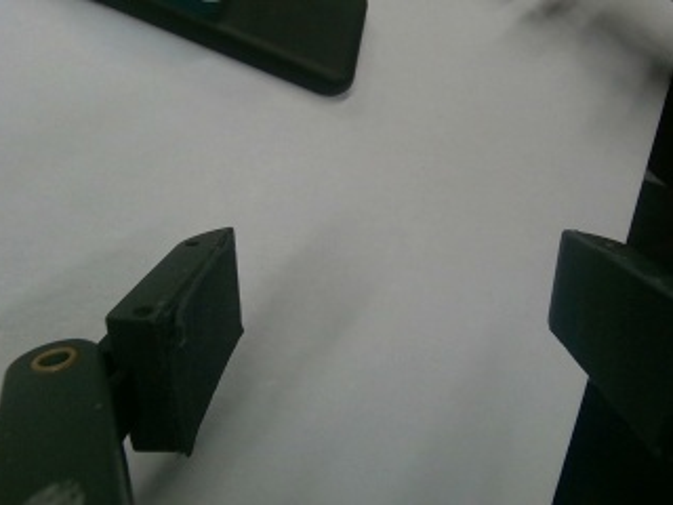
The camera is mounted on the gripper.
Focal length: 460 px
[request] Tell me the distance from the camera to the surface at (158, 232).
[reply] Depth: 0.140 m.
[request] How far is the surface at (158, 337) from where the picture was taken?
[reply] Approximately 0.066 m.
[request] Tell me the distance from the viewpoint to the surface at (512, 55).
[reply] Estimated at 0.271 m.
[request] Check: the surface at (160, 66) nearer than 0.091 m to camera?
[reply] No
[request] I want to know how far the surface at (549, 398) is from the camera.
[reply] 0.163 m or so.
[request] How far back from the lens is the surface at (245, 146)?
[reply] I'd say 0.166 m.
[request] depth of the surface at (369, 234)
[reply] Somewhere near 0.168 m.
